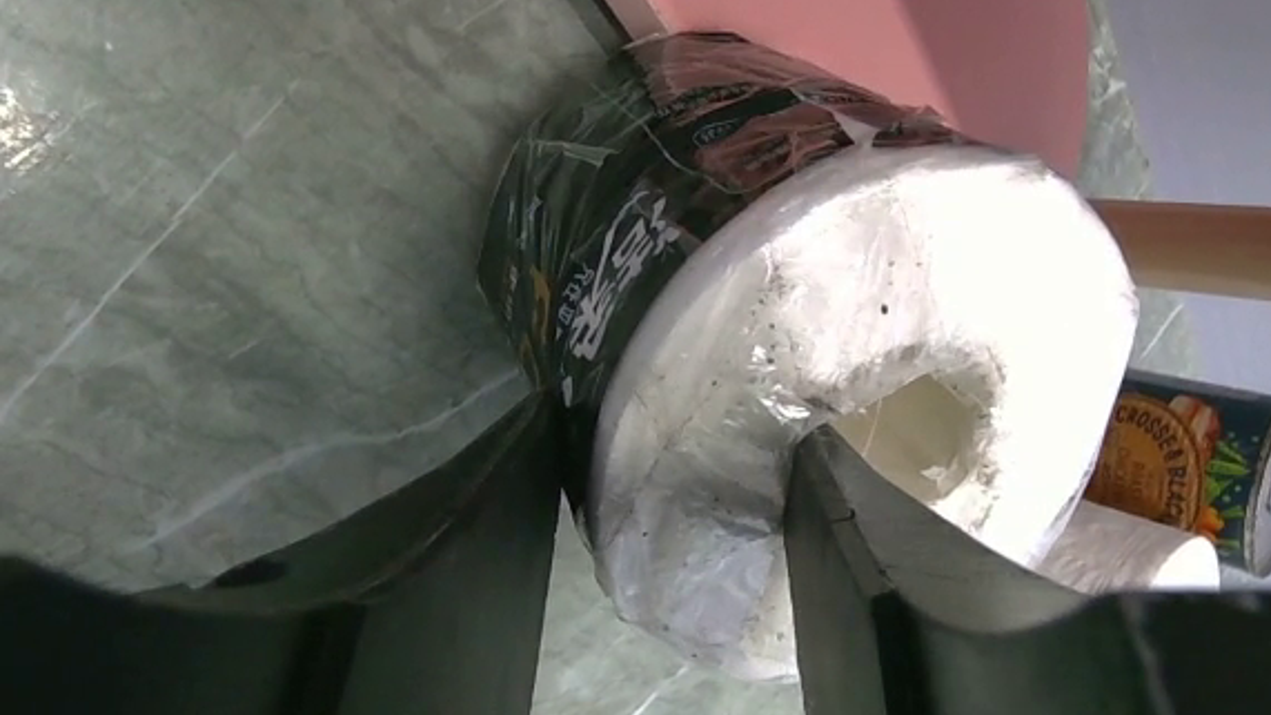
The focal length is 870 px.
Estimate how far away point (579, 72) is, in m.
0.22
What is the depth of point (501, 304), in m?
0.19
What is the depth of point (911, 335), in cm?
13.0
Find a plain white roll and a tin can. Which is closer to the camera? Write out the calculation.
Plain white roll: pixel (958, 266), depth ≈ 12.9 cm
Tin can: pixel (1205, 459), depth ≈ 34.0 cm
Comparison: 12.9 < 34.0
Closer to the camera: plain white roll
